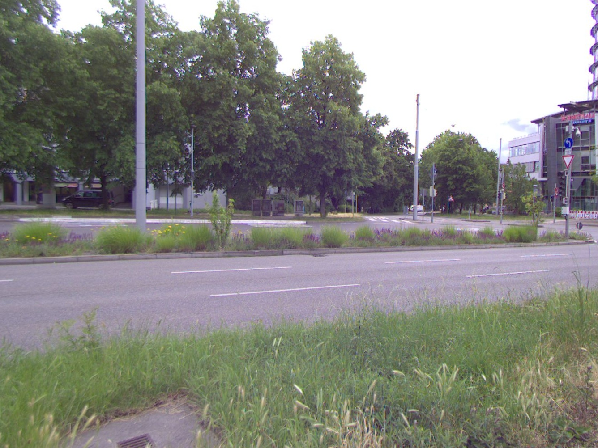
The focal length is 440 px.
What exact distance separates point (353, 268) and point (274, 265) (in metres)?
1.98

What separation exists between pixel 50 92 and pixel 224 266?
23.4 meters

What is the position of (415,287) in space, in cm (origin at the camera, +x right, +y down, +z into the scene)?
(220, 114, 823)

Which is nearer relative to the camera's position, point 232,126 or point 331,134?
point 232,126

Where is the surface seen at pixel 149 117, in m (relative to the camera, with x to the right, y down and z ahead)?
(-10.05, -6.93, 30.21)

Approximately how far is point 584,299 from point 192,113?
29747mm

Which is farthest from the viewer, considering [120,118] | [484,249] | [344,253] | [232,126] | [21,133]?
[232,126]

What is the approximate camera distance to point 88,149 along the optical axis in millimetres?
31037

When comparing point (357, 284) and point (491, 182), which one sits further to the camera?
point (491, 182)

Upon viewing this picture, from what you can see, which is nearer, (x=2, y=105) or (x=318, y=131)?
(x=2, y=105)

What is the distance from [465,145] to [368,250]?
53367mm

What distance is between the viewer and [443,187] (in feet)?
209

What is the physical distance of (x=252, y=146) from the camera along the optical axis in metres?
32.2

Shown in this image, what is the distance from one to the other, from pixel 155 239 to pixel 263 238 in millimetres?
3508

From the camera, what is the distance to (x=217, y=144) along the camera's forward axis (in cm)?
3383

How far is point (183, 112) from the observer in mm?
31960

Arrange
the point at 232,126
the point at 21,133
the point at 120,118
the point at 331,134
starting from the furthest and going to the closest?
the point at 331,134 > the point at 232,126 > the point at 120,118 > the point at 21,133

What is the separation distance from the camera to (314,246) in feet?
50.5

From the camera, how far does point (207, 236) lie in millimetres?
14482

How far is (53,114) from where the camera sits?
2868 cm

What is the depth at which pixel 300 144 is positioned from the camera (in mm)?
33927

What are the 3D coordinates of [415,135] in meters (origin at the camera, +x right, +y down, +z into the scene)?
(11.10, -8.06, 41.15)

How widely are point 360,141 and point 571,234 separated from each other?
55.5 ft
